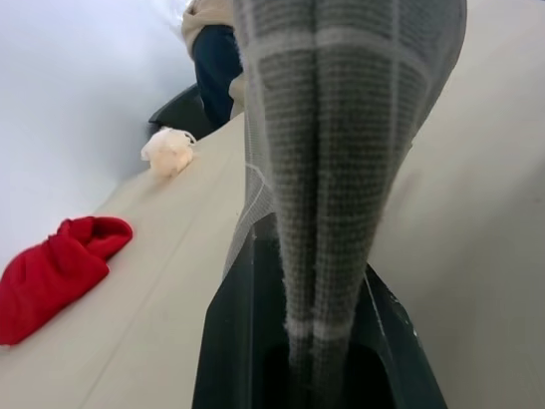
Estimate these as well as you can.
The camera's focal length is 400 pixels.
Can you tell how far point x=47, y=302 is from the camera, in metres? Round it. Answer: 0.43 m
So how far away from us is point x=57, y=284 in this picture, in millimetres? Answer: 429 mm
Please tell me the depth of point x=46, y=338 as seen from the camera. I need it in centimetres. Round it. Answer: 41 cm
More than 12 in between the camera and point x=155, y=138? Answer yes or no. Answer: Yes
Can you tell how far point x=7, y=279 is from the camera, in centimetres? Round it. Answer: 44 cm
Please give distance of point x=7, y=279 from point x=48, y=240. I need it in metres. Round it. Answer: 0.06 m
